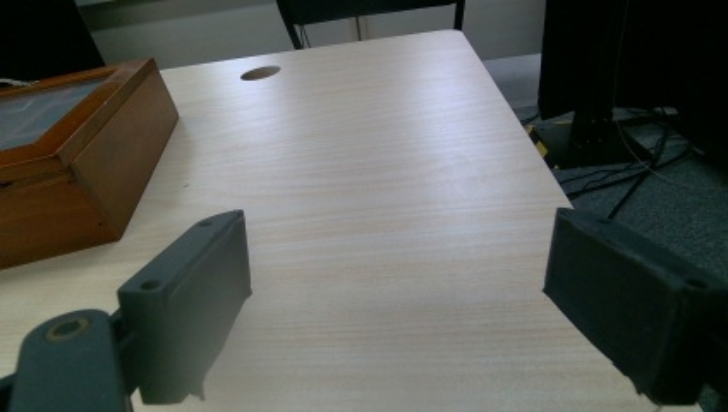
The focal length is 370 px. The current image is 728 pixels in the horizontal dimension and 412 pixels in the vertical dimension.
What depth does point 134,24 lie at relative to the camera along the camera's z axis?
1.559 metres

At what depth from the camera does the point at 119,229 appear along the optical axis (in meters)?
0.223

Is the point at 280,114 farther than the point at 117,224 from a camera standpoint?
Yes

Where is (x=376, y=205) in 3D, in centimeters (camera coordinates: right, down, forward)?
(0.8, 0.0, 21.3)

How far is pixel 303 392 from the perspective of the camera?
134mm

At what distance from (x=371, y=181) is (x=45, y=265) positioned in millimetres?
195

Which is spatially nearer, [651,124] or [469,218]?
[469,218]

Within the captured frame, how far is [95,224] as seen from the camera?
0.213 m

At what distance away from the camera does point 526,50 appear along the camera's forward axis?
5.110 ft

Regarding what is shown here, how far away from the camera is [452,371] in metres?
0.132

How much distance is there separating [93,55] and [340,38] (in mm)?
906

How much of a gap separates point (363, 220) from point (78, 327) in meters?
0.155

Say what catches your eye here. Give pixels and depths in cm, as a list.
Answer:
- box (78,146): 20.5 cm

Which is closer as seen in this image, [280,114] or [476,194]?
[476,194]

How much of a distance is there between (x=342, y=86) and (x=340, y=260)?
23.9 cm

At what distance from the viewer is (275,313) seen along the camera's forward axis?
6.43 inches

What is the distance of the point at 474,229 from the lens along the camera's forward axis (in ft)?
0.610

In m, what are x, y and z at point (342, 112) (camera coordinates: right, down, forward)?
(-0.018, -0.080, 0.322)
